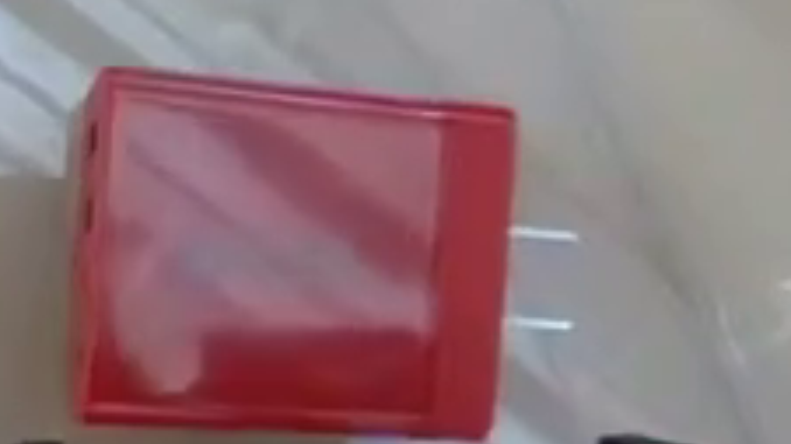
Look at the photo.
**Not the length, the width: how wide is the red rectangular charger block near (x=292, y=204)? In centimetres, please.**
5.7 cm

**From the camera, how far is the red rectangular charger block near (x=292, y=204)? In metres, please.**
0.147 m

